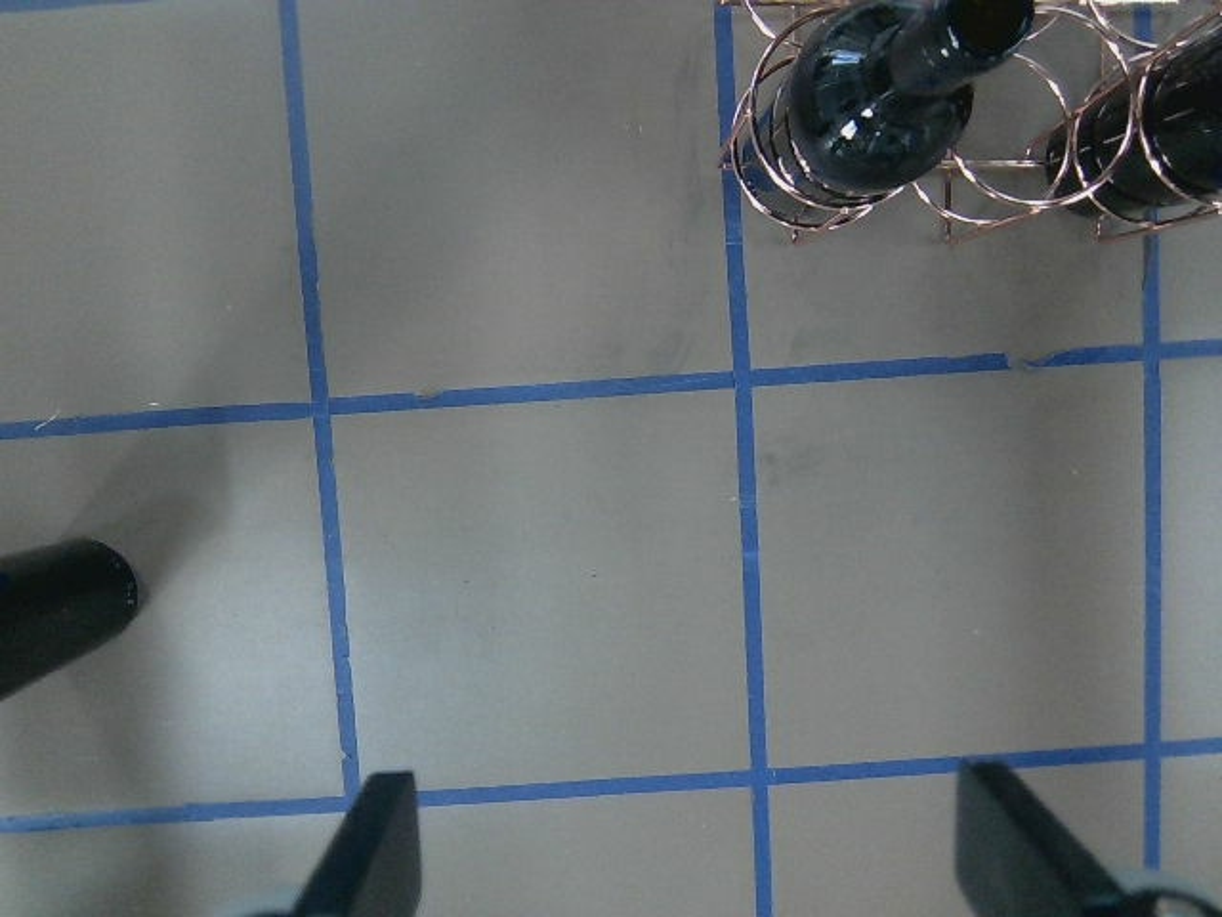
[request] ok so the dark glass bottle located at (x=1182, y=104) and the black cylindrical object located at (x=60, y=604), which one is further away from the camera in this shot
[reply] the black cylindrical object
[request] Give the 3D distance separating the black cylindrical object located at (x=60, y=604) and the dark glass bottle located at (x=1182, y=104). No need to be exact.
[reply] 0.57 metres
